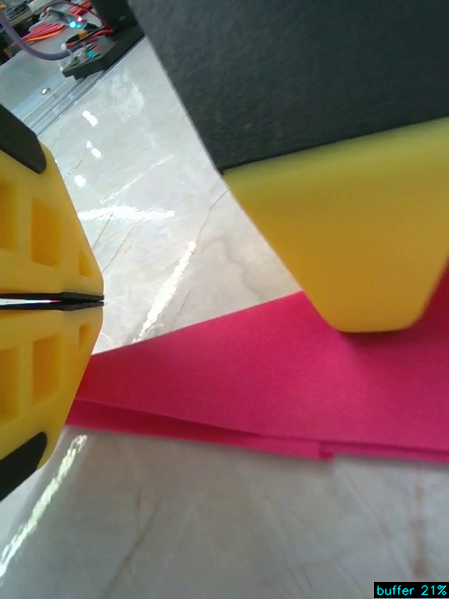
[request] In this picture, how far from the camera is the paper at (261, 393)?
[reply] around 0.074m
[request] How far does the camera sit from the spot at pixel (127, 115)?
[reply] around 0.226m
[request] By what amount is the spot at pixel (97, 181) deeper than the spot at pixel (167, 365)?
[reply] around 0.093m
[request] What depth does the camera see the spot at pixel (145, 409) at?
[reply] around 0.083m
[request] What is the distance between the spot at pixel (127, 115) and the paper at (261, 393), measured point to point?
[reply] around 0.212m
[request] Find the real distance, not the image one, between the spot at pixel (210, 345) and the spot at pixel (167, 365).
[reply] around 0.011m
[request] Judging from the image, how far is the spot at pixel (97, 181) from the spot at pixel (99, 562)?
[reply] around 0.160m
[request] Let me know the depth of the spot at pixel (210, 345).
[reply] around 0.086m
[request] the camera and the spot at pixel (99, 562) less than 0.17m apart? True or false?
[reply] true
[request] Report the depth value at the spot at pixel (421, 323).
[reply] around 0.070m
